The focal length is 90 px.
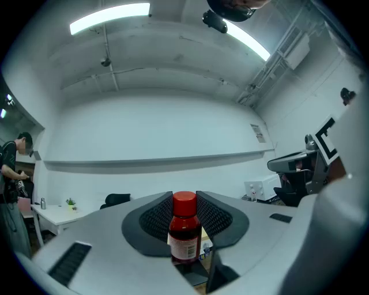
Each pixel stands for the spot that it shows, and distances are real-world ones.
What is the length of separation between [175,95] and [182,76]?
0.44m

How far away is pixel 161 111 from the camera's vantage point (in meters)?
1.43

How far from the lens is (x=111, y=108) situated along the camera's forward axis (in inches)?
48.98

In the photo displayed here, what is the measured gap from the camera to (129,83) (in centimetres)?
142.6

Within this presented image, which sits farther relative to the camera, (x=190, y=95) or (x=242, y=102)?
(x=242, y=102)

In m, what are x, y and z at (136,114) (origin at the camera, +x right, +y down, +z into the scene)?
(-0.805, -0.575, 1.296)

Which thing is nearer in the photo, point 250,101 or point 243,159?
point 243,159

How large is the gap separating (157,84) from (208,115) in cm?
130.7

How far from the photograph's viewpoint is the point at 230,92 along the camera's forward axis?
1.96 metres

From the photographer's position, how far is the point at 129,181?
3.365 ft

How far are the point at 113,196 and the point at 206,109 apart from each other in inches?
83.52

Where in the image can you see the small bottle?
[184,233]

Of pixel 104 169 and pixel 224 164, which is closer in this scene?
pixel 104 169

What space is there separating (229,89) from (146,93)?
2.04 metres

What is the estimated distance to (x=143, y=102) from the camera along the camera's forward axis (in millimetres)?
1435

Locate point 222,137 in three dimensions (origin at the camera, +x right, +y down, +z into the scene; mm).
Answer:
(687, -212, 1477)

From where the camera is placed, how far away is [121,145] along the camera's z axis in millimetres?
1031

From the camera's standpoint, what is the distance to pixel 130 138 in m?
1.11
